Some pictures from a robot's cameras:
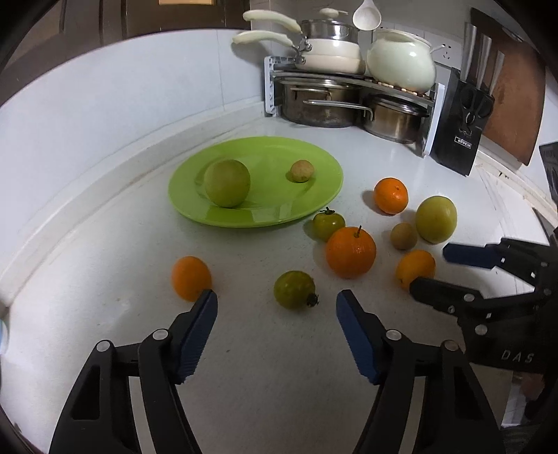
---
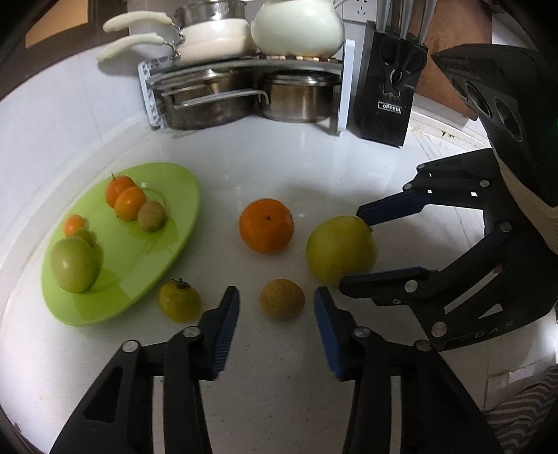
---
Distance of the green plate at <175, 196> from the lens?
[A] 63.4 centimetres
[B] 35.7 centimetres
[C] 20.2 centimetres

[C] 20.2 centimetres

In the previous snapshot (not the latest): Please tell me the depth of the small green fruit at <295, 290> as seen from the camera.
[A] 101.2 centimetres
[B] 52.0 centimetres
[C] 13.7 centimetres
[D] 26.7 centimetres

[C] 13.7 centimetres

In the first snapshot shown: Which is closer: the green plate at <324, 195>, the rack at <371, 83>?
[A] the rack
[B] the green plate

[B] the green plate

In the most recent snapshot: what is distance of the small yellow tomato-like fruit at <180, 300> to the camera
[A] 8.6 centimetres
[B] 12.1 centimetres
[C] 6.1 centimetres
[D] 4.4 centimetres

[B] 12.1 centimetres

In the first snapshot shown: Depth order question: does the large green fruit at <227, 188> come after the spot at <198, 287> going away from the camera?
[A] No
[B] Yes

[B] Yes

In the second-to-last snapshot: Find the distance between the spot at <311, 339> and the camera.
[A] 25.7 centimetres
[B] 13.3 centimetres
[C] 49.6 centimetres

[B] 13.3 centimetres

